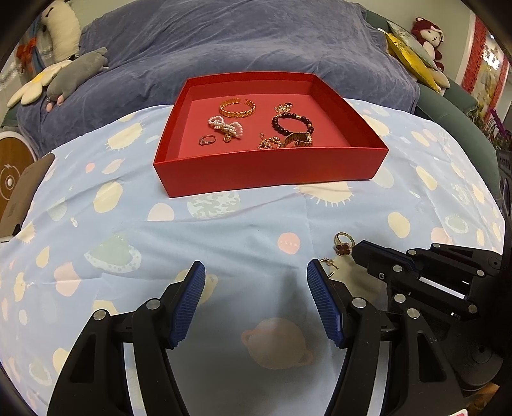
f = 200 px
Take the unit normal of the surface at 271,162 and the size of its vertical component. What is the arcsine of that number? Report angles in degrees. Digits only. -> 1
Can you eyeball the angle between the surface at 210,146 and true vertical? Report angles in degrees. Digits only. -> 87
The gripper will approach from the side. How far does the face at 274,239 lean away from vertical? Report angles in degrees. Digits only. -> 90
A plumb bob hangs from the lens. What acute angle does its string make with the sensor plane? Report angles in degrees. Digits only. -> 55
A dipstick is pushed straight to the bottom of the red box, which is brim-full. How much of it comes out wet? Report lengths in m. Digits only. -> 0.046
